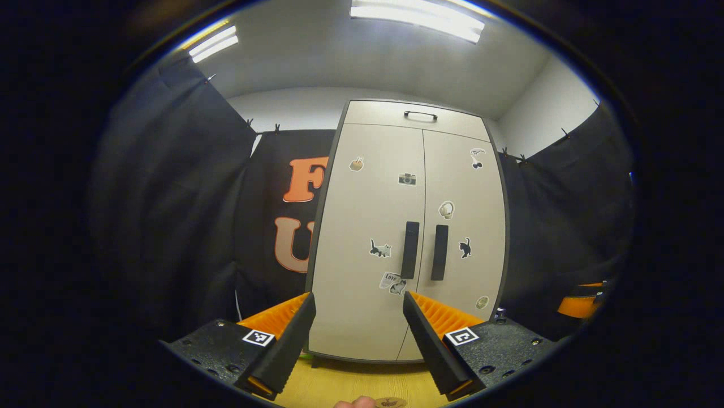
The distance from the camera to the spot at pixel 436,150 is 47.6cm.
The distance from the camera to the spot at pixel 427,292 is 36.4cm.
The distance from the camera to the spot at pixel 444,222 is 41.2cm.
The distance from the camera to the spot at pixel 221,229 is 69.4cm.
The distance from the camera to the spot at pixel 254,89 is 201.6cm.
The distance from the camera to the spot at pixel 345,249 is 40.8cm.
